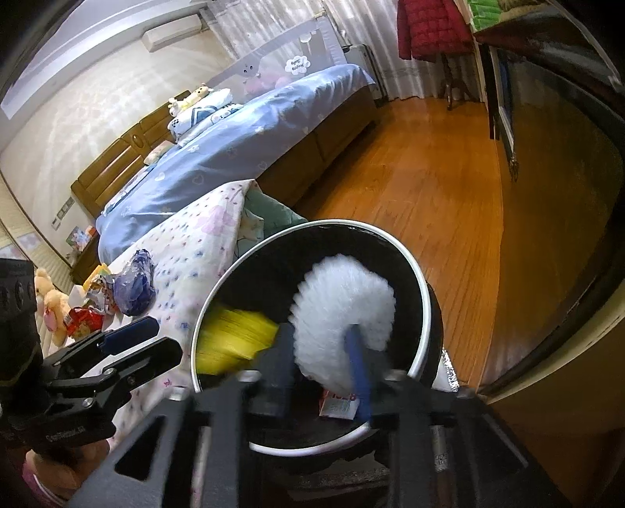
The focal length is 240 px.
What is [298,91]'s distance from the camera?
2.988ft

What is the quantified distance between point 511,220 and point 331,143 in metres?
1.008

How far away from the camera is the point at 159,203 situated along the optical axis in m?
0.577

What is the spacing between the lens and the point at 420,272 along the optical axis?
0.150 meters

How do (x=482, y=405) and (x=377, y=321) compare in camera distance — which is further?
(x=377, y=321)

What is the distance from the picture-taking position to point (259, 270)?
250 millimetres

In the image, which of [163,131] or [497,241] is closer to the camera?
[497,241]

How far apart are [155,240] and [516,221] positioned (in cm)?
65.0

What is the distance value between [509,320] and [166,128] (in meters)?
3.060

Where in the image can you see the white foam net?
(342, 311)

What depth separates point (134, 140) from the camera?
5.636ft

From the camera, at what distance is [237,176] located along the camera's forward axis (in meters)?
0.755

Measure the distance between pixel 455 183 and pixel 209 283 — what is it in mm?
1013

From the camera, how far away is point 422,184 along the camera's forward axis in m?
0.932

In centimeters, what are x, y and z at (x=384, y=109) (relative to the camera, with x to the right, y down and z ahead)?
(59.3, -140.2, 172.2)

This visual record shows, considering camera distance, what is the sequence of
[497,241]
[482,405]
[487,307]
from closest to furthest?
[482,405]
[487,307]
[497,241]

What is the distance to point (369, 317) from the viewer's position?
122mm

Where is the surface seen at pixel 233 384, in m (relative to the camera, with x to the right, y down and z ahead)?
(-0.029, 0.040, 0.073)
